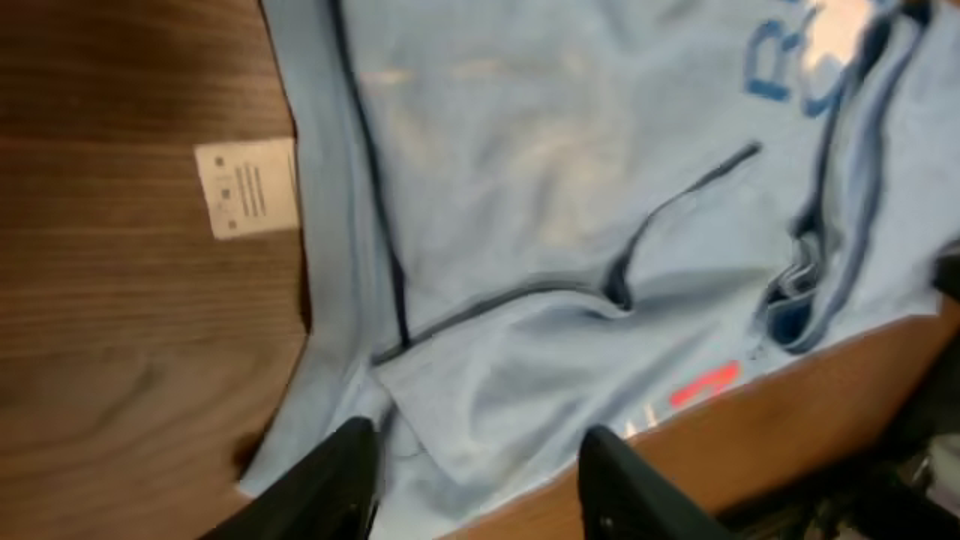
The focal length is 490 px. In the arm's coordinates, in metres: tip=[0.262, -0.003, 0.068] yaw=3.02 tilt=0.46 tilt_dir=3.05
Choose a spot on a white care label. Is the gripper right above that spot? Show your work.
White care label: at (246, 189)
Spot straight below the gripper: (372, 280)
Offset right in the image ≈ -0.031 m
Offset up in the image ≈ 0.034 m
Image right, in the arm's axes = (cos(yaw), sin(yaw)) = (cos(3.02), sin(3.02)) = (-0.993, 0.121)
Image up, in the arm's axes = (-sin(yaw), cos(yaw)) = (-0.121, -0.993)
Move = offset right · image right + offset up · image up = -0.031 · (-0.993, 0.121) + 0.034 · (-0.121, -0.993) = (0.027, -0.038) m
New position = tip + move = (0.262, -0.003) + (0.027, -0.038) = (0.289, -0.041) m
Distance to move = √(0.027² + (-0.038)²) = 0.047 m
Lined up (within 0.02 m)? 0.047 ≥ 0.02, so no
